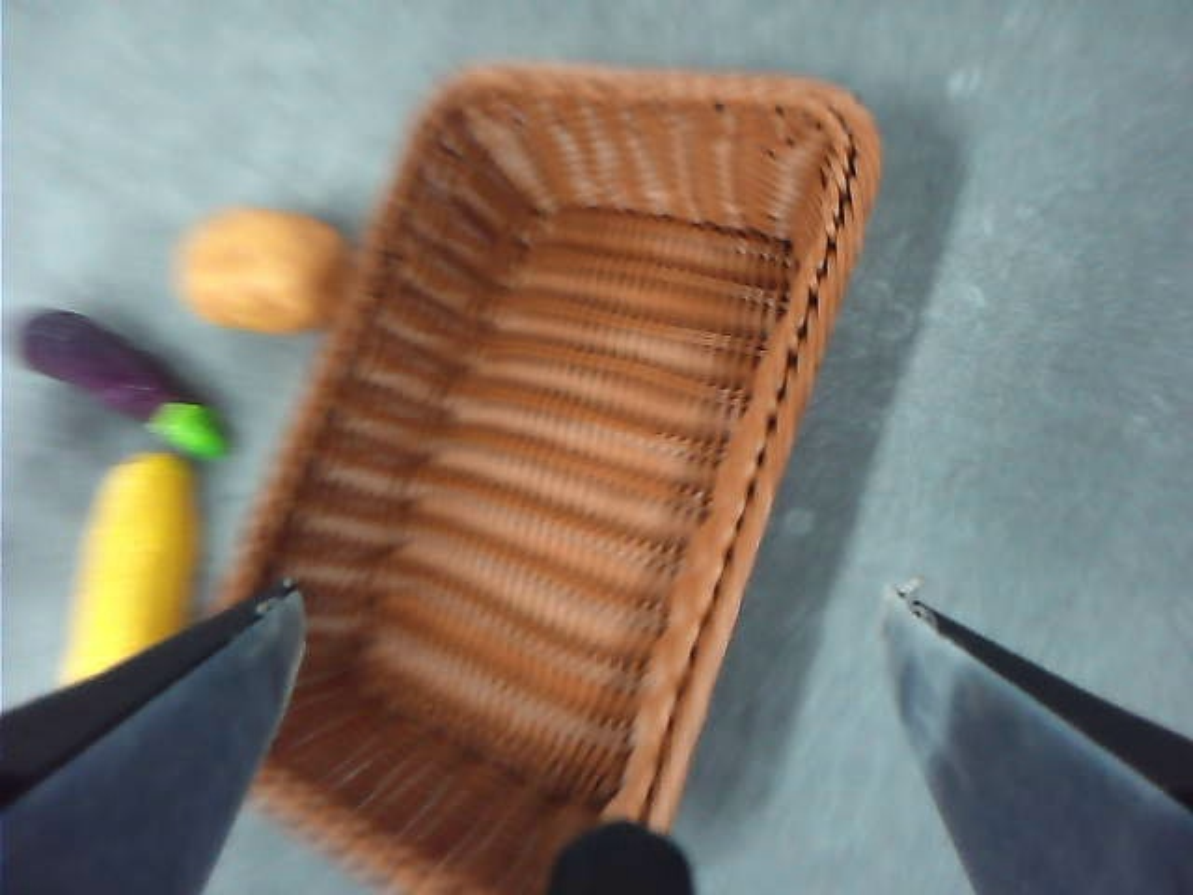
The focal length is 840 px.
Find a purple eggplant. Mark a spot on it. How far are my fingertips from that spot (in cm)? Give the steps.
Where the fingertips would meet: pixel (610, 607), depth ≈ 13.4 cm
Purple eggplant: pixel (68, 345), depth ≈ 44.1 cm
Ahead = object depth − fingertip depth = 44.1 − 13.4 = 30.7 cm
Right of the fingertips ≈ -28.4 cm
Down from the fingertips ≈ -7.8 cm
Straight-line distance = √(ahead² + right² + down²) = √(30.7² + (-28.4)² + (-7.8)²) = 42.5 cm
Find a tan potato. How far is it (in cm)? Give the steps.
Pixel: (258, 269)
Edges: (253, 328), (269, 212)
Size in the image = √((269 − 253)² + (328 − 212)²) = 117 px
True size ≈ 5.5 cm
Distance from the camera = focal length × true size ÷ size in the image = 840 × 5.5 ÷ 117 = 39.5 cm
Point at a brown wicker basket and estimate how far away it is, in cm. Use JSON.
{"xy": [515, 508], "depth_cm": 34.9}
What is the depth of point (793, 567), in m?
0.309
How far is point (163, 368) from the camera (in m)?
0.463
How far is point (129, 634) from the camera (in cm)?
38.1
